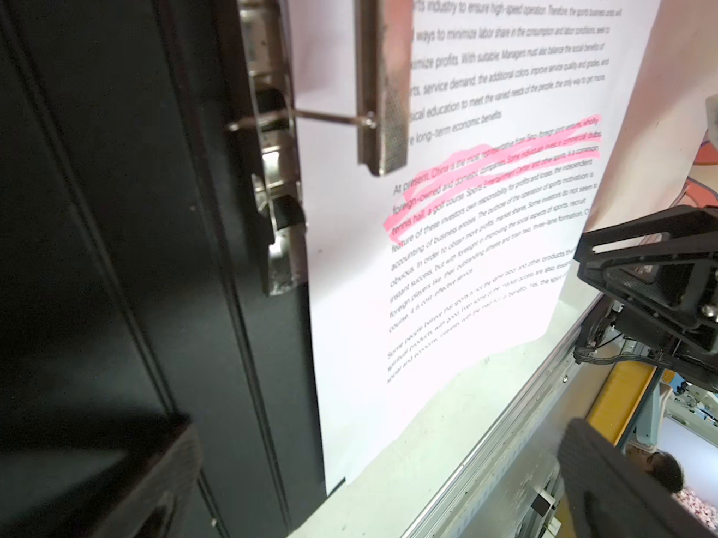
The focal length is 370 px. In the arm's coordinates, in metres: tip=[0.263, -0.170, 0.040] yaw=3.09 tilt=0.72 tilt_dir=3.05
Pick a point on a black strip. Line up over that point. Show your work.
Black strip: at (58, 149)
Where the gripper would land: (301, 372)
Offset right in the picture ≈ -0.038 m
Offset up in the picture ≈ 0.073 m
Picture right, in the arm's axes = (cos(yaw), sin(yaw)) = (cos(3.09), sin(3.09)) = (-0.999, 0.052)
Picture up, in the arm's axes = (-sin(yaw), cos(yaw)) = (-0.052, -0.999)
Move = offset right * picture right + offset up * picture up = -0.038 * (-0.999, 0.052) + 0.073 * (-0.052, -0.999) = (0.034, -0.075) m
Goal = tip + move = (0.263, -0.170) + (0.034, -0.075) = (0.297, -0.245) m
Distance to move = sqrt(0.034^2 + (-0.075)^2) = 0.082 m
Lined up before the move (within 0.02 m)? 0.082 >= 0.02, so no
